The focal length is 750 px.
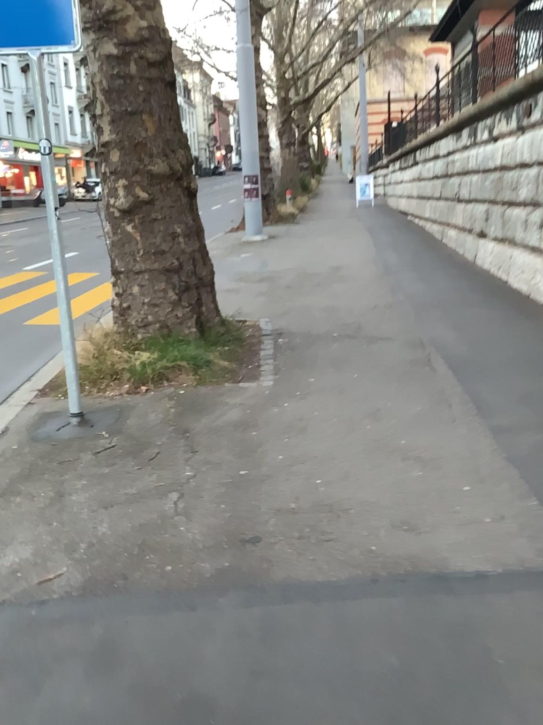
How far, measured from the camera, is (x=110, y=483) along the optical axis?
3857mm

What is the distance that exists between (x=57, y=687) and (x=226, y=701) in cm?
54

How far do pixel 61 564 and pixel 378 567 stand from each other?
4.23ft

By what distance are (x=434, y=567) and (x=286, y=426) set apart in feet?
5.91

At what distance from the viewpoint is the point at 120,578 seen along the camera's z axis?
296 cm

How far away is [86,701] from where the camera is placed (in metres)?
2.24

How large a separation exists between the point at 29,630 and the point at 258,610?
80cm

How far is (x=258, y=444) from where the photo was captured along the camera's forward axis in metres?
4.25

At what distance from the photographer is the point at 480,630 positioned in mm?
2400

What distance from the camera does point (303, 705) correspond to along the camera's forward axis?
215cm

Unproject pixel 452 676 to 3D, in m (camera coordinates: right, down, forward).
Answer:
(0.52, 0.91, 2.20)

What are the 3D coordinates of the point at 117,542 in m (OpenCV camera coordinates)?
(-0.66, 0.77, 3.23)

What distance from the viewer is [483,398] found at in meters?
4.58

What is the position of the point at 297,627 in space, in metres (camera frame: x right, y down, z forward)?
(0.09, 0.88, 2.52)

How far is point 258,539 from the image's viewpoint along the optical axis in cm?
316

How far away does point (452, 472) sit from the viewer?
3619mm
